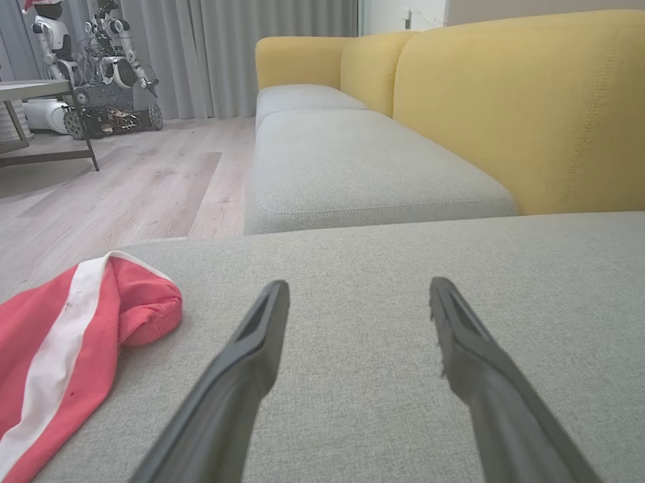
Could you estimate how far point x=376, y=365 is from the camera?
26.7 centimetres or so.
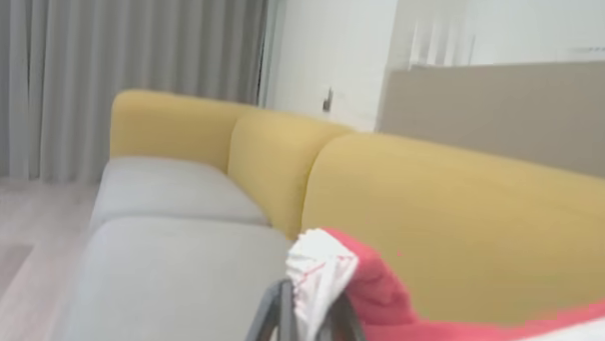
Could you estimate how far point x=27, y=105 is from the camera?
320.5 centimetres or so.
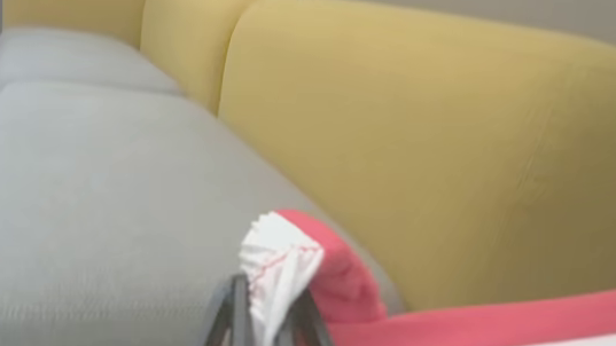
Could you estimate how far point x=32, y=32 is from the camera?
230.7 centimetres or so.
